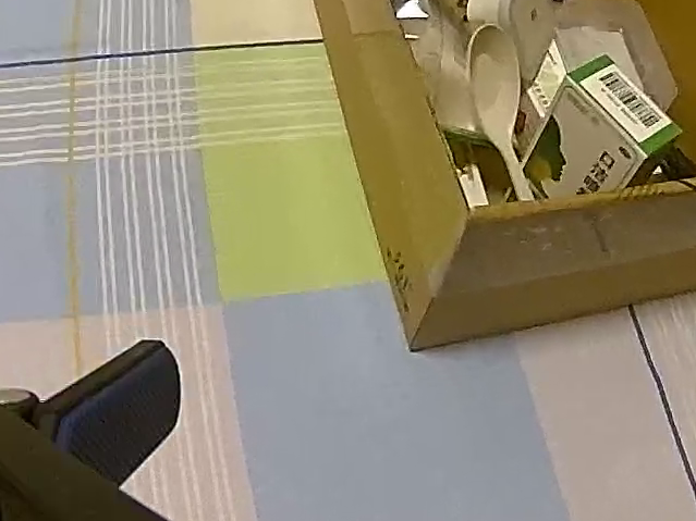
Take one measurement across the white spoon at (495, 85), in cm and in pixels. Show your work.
True size ≈ 8.6 cm
Opposite edges: (488, 24), (506, 169)
Size in the image = √((506 − 488)² + (169 − 24)²) = 146 px
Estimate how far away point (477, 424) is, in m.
0.389
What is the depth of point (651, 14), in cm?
52.7
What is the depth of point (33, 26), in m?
0.464
